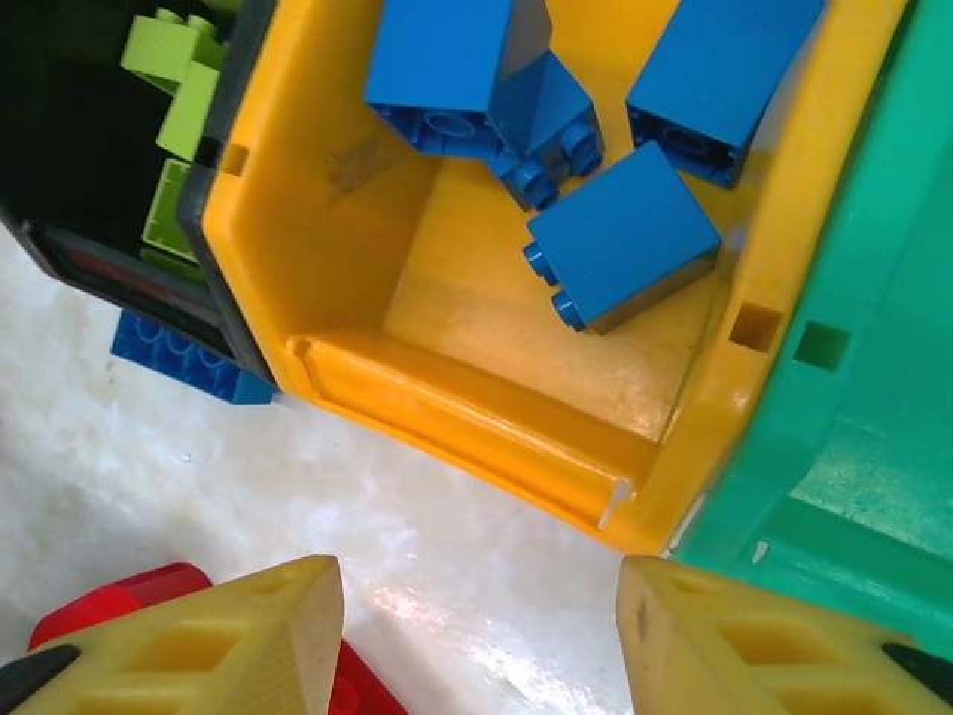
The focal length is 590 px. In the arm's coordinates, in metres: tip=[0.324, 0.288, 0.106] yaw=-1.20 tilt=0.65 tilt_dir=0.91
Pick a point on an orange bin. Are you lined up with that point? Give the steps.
Orange bin: at (462, 417)
Spot straight below the gripper: (563, 523)
Error right in the picture ≈ -0.023 m
Error up in the picture ≈ 0.027 m
Picture right, in the arm's axes = (cos(yaw), sin(yaw)) = (cos(-1.20), sin(-1.20)) = (0.362, -0.932)
Picture up, in the arm's axes = (-sin(yaw), cos(yaw)) = (0.932, 0.362)
Move = error right · picture right + error up · picture up = -0.023 · (0.362, -0.932) + 0.027 · (0.932, 0.362) = (0.017, 0.031) m
Goal = tip + move = (0.324, 0.288) + (0.017, 0.031) = (0.341, 0.319) m
Length of the move = √(0.017² + 0.031²) = 0.035 m
Lined up (within 0.02 m)? 0.035 ≥ 0.02, so no
